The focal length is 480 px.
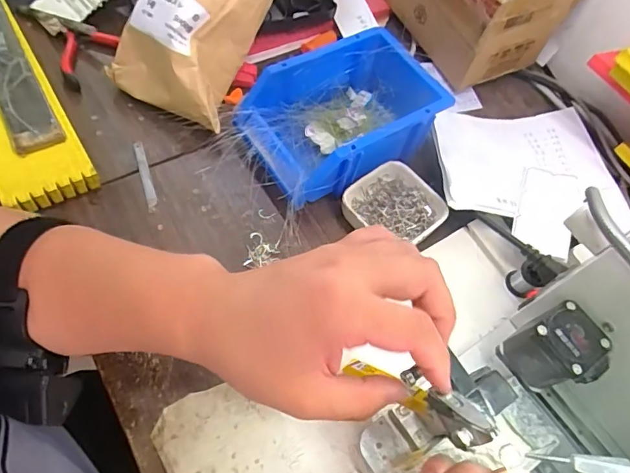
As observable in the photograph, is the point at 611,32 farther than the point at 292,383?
Yes

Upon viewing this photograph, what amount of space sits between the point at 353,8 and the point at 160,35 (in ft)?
0.874

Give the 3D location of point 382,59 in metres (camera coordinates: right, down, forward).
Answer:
(0.071, -0.185, 0.496)

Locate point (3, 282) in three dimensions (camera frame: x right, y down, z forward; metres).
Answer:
(-0.185, 0.027, 0.282)

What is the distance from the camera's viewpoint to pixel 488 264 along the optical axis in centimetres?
46.6

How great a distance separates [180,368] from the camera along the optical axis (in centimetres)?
38.7

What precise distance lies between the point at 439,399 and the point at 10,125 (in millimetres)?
446

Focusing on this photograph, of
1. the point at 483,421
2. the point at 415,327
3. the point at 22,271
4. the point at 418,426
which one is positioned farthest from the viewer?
the point at 418,426

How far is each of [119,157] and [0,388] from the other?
0.259 meters

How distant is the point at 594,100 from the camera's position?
0.575 m

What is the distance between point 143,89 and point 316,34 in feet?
0.749

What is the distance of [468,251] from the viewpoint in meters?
0.470

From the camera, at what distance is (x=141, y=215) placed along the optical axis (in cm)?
44.6

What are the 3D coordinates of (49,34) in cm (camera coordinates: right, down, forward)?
(-30.3, -23.1, 54.4)

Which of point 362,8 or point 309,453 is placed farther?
point 362,8

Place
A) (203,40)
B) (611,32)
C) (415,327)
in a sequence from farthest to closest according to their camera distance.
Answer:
(611,32) → (203,40) → (415,327)

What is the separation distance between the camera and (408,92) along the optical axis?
516mm

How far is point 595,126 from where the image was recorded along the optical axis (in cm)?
56.0

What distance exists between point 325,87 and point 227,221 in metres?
0.174

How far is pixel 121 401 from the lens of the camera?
369 millimetres

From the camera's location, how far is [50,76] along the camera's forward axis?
51.2cm

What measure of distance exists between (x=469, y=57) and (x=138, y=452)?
0.491m
